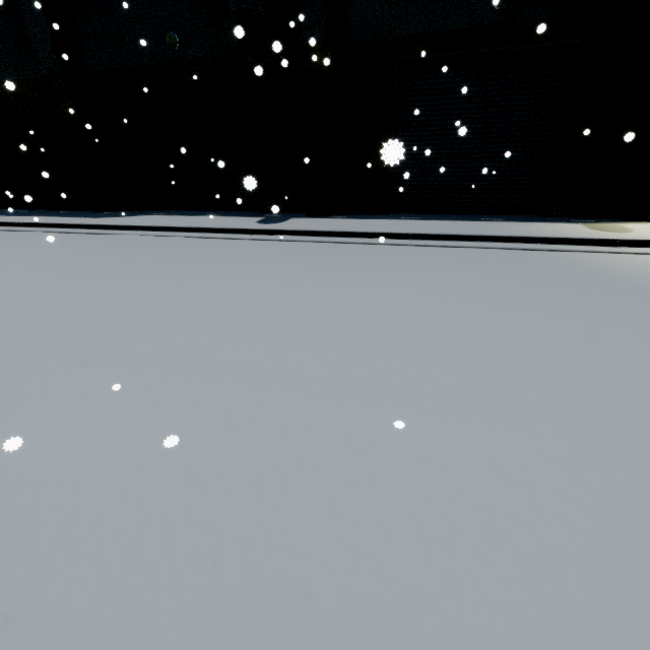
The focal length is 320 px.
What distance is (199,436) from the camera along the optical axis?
10.5ft

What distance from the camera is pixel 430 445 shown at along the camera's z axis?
9.83ft

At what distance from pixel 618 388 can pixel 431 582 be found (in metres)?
3.17

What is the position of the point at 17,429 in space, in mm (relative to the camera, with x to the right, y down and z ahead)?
(-3174, 1075, 3357)

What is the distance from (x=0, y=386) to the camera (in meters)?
4.00

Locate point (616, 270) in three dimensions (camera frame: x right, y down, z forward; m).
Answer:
(6.16, -1.15, 6.85)

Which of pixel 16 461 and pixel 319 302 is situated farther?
pixel 319 302

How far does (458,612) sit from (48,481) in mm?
3315

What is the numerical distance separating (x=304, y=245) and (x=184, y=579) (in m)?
8.34

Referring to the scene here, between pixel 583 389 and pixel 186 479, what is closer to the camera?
pixel 186 479

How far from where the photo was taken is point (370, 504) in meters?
2.54

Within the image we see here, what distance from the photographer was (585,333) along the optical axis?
15.3ft

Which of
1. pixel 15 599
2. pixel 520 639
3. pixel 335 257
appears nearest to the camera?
pixel 520 639

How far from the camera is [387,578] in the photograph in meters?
2.09

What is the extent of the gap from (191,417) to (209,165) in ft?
40.8

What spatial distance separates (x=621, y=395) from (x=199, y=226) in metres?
11.2

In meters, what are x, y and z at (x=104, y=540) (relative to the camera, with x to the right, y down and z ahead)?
(-1.60, 1.57, 2.36)

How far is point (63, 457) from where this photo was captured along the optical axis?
3020 mm

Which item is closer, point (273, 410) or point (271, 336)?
point (273, 410)

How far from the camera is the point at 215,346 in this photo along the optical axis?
4652mm

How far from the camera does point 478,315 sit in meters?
5.24

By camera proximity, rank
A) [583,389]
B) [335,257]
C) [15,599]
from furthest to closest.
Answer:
1. [335,257]
2. [583,389]
3. [15,599]

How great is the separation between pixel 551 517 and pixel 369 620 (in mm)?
1534
